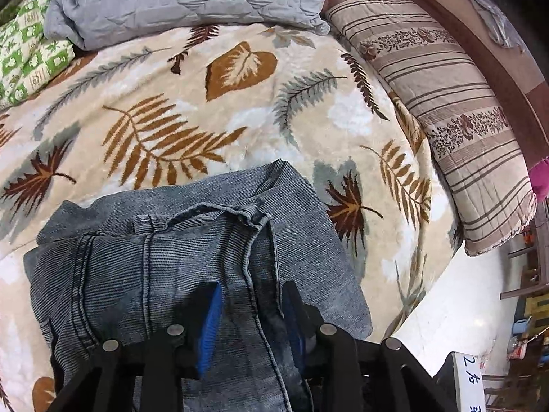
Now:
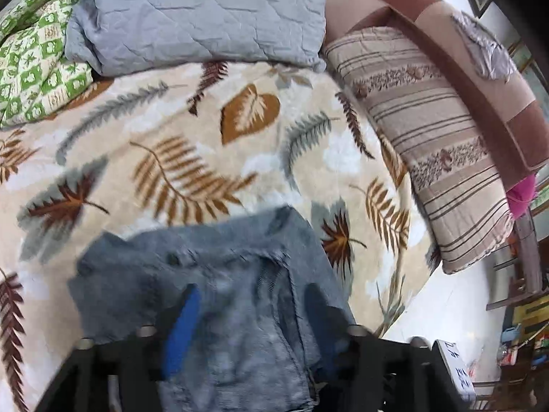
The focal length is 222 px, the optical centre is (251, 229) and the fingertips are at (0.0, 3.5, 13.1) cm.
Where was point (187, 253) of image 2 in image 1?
[145, 219]
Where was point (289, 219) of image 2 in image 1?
[282, 176]
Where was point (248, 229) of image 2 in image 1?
[229, 188]
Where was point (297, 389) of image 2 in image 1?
[277, 411]
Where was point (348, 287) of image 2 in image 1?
[361, 265]
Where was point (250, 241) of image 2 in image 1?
[229, 202]
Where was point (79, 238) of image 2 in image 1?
[44, 212]
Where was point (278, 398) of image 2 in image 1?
out of view
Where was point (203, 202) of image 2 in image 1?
[178, 162]
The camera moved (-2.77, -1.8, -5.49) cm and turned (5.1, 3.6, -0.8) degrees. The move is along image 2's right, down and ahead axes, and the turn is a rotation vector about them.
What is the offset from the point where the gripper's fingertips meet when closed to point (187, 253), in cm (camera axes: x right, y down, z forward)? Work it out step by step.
In image 1: (145, 219)
Lens distortion: too large to triangulate
Depth ~ 20.0 cm
Right of the camera ~ -5.9 cm
Down from the camera ~ 2.3 cm
From the fingertips = (right, down, depth) - fingertips = (-5.9, 2.3, 20.0) - (0.0, 3.5, 13.1) = (-5.9, -1.2, 6.9) cm
Would closing now pinch that exact spot? no
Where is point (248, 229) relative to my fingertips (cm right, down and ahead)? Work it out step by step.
In image 1: (229, 188)
Lens distortion: small
Corrected for the turn = (229, 188) rotated by (-5.1, -3.6, 0.8) degrees = (216, 208)
Shift in x = 216 - 248 = -32 px
Pixels from centre = 216 - 251 = -35 px
Depth = (focal length * move right - pixels from centre * move ahead) / shift = (222 * (-2.77) - (-35) * (-5.49)) / (-32) = (-614.94 - 192.15) / (-32) = -807.09 / (-32) = 25.2 cm
Right of the camera = (x - centre x) * depth / focal length = (248 - 251) * 25.2 / 222 = -0.3 cm
Down from the camera = (y - centre y) * depth / focal length = (229 - 229) * 25.2 / 222 = 0.0 cm
From the fingertips = (right, down, depth) - fingertips = (-0.3, 0.0, 25.2) - (0.0, 3.5, 13.1) = (-0.3, -3.5, 12.1) cm
Would closing now pinch that exact spot? no
